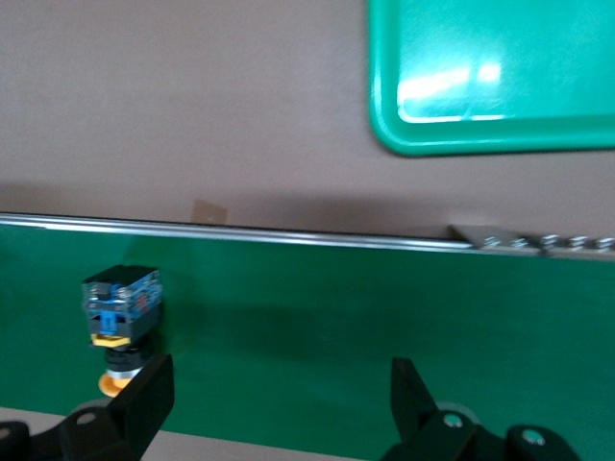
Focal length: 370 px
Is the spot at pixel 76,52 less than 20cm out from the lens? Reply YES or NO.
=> NO.
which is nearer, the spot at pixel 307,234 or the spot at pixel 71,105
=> Measured from the camera, the closer of the spot at pixel 307,234 and the spot at pixel 71,105 is the spot at pixel 307,234.
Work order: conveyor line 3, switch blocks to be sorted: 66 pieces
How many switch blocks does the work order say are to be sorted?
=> 66 pieces
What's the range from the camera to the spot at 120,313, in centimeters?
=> The camera is separated from the spot at 120,313 by 21.2cm.
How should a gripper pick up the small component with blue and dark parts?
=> Gently, by the sides of its body
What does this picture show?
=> A robot gripper's two black fingers reach over a green surface with a metal edge, where a small dark block-shaped component with blue and orange-yellow parts sits, while a green tray lies on a beige surface beyond.
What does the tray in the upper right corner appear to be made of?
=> It appears to be made of shiny, smooth plastic.
